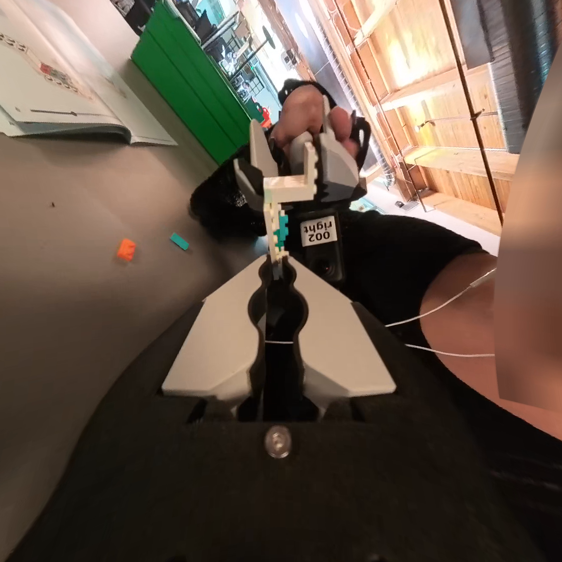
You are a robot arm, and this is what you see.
Which is farther away in this picture, the spot at pixel 168,180 or the spot at pixel 211,363? Tell me briefly.
Answer: The spot at pixel 168,180 is the more distant one.
camera to the spot at pixel 152,462 distance pls
A rough figure will do. Tell me briefly.
Answer: Maybe 5 cm.
how far away is the spot at pixel 28,349 from the camera in this shot
A rough figure will do. Tell me briefly.
Answer: Looks like 9 cm.
Quick check: how far is the spot at pixel 211,363 from the spot at pixel 152,462? A rough figure will do. Tell me briefly.
Answer: That's roughly 3 cm.
I need to know which of the spot at pixel 157,172 and the spot at pixel 471,195 is farther from the camera. Tell me briefly.
Answer: The spot at pixel 471,195 is farther.
Guess how far the spot at pixel 317,2 is from the lens. A rough figure will do. Tell me briefly.
Answer: Its depth is about 420 cm.
In the actual world, the spot at pixel 168,180 is how far from the spot at pixel 317,2? A rough figure will do. Tell me briefly.
Answer: Somewhere around 628 cm.
